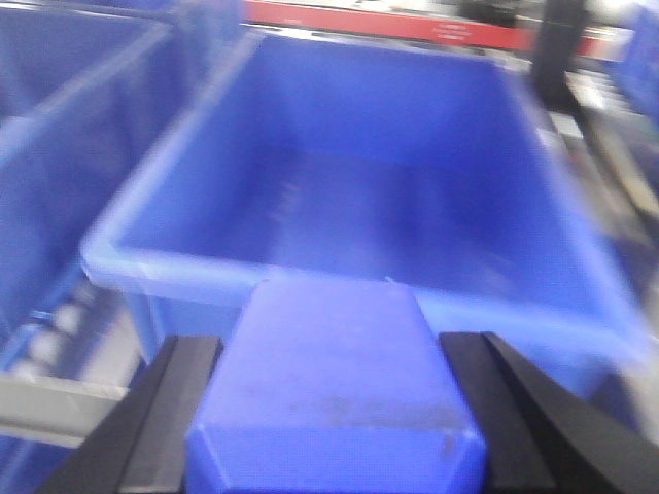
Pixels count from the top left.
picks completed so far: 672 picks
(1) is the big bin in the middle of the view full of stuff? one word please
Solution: no
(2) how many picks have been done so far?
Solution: 672 picks have been done so far.
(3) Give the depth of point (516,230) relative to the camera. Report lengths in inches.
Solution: The range from the camera to point (516,230) is 20.5 inches.
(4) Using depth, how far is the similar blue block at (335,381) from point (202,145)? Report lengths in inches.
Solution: Measured in 3D, the distance from the similar blue block at (335,381) to point (202,145) is 18.2 inches.
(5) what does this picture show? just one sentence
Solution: a gripper's view of a glossy blue object held in front of an open blue bin, with metal framing around it.
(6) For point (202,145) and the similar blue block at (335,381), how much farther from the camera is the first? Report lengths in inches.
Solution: Along the optical axis, point (202,145) is offset behind the similar blue block at (335,381) by 17.0 inches.
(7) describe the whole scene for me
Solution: a shiny blue object is held up close at the bottom of the view, with dark gripper parts on either side of it. behind it is an empty-looking blue bin, with another blue bin to its left and some metal rails or framing around them. a red strip runs across the top of the background, and things look a bit blurry.
